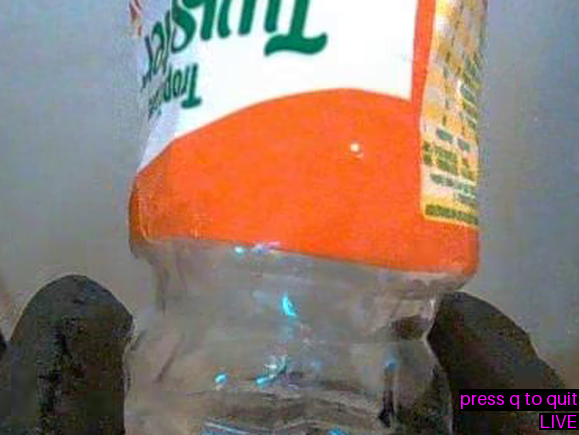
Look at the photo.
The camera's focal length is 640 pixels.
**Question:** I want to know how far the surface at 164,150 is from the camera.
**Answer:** 7.7 centimeters.

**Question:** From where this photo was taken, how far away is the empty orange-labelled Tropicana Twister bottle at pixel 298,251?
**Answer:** 6.8 centimeters.

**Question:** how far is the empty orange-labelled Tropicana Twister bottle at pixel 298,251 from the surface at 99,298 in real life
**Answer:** 3.5 centimeters.

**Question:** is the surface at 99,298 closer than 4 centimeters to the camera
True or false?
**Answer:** False.

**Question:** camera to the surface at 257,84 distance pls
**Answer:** 7.2 centimeters.

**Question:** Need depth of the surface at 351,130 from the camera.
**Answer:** 7.0 centimeters.

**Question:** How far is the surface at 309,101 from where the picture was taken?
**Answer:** 7.1 centimeters.

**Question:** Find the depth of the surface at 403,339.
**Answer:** 7.7 centimeters.

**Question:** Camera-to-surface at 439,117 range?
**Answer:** 7.7 centimeters.

